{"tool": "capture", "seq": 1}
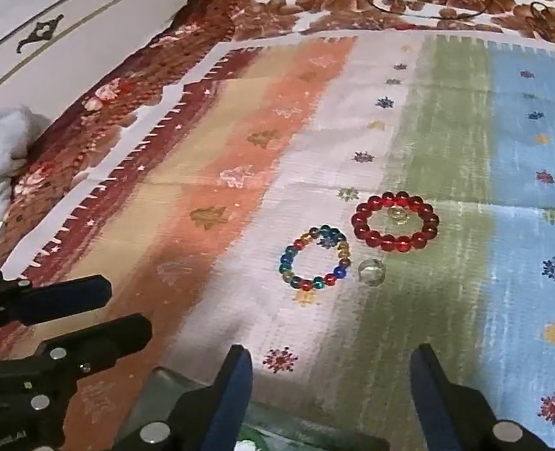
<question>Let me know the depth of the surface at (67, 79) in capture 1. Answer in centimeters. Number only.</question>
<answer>81.7</answer>
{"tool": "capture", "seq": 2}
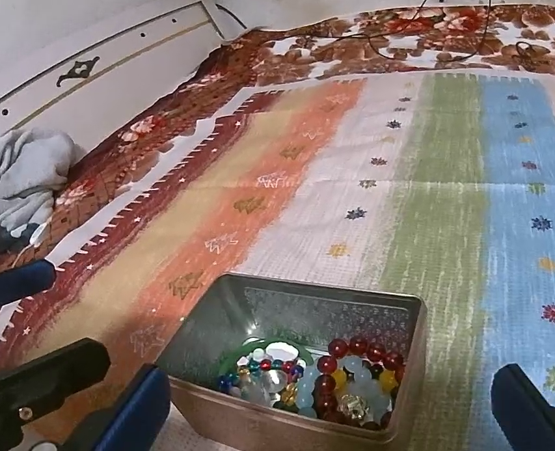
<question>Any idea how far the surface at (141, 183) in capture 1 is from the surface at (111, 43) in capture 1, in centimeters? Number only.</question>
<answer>64.5</answer>
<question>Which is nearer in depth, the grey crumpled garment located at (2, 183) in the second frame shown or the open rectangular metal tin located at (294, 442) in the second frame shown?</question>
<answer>open rectangular metal tin</answer>
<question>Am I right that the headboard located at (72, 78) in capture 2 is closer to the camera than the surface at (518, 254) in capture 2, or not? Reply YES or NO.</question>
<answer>NO</answer>
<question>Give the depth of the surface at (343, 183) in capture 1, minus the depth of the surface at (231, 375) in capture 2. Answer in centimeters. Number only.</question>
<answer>11.7</answer>
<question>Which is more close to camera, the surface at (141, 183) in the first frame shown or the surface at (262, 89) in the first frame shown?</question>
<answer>surface at (141, 183) in the first frame shown</answer>
